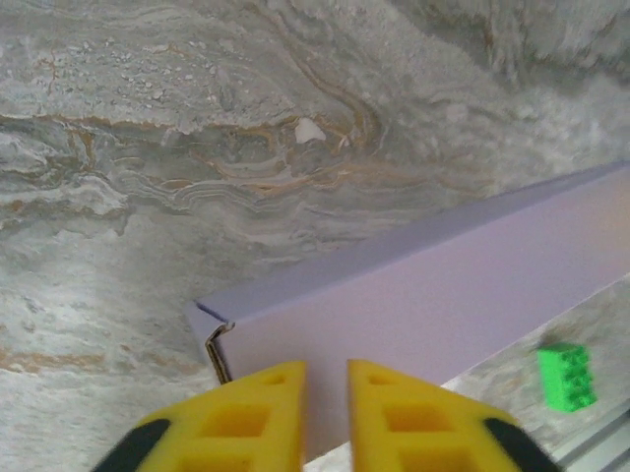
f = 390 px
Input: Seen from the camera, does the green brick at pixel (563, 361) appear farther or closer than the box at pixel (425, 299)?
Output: farther
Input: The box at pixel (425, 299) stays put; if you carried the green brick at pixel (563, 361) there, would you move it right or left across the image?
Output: left
